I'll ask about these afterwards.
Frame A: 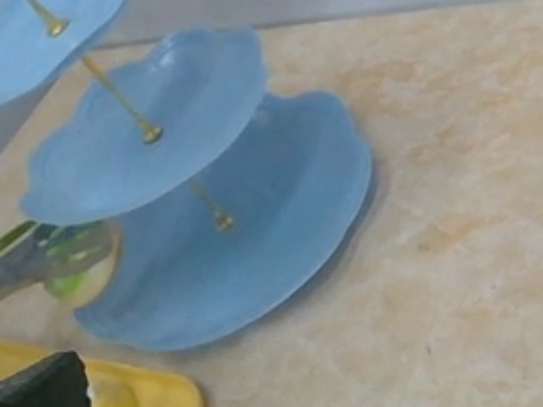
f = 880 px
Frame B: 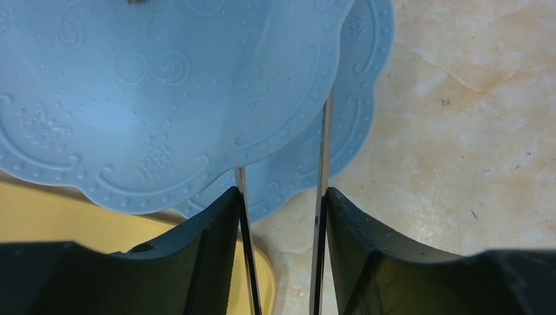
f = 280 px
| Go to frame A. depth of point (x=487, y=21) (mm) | 724 |
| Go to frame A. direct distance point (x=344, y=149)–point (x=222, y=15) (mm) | 348 |
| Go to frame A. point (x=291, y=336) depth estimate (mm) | 591 |
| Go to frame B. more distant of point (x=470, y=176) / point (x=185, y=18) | point (x=470, y=176) |
